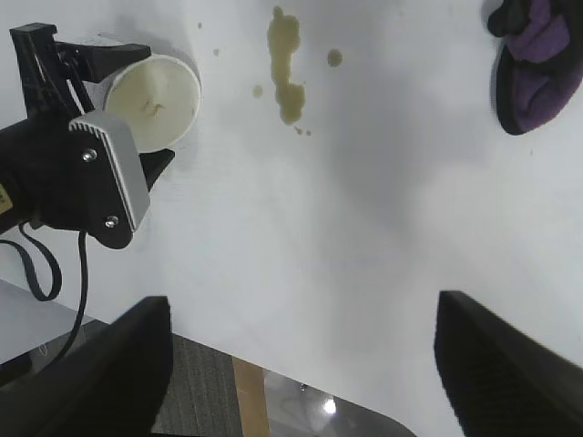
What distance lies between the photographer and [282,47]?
0.354 meters

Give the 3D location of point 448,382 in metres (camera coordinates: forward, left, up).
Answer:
(0.113, -0.037, -0.042)

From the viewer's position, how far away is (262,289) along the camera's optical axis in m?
0.418

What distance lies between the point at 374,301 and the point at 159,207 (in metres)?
0.242

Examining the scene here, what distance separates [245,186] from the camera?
406mm

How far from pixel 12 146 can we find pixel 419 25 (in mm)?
248

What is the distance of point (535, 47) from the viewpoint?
22.0 centimetres

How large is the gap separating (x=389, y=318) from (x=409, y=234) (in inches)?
2.71

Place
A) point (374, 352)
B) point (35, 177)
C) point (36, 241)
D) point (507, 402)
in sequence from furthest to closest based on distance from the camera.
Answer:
point (36, 241)
point (374, 352)
point (35, 177)
point (507, 402)

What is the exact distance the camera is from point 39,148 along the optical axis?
0.849 ft

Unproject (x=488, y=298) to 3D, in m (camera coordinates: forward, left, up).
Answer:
(0.307, -0.126, -0.059)

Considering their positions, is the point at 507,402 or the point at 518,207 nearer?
the point at 507,402

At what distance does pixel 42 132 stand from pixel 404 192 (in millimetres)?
228

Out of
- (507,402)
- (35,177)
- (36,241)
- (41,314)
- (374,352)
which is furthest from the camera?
(41,314)

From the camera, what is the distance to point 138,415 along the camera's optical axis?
10.1cm

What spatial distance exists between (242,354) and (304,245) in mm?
143

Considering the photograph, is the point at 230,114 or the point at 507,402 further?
the point at 230,114

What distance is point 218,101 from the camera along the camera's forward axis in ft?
1.322

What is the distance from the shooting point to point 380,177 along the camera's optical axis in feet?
1.090

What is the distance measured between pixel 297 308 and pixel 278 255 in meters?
0.048

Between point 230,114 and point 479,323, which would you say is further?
point 230,114

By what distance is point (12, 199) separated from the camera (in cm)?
25.9

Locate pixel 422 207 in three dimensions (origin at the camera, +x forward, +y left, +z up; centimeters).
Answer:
(31.9, -8.7, 0.1)
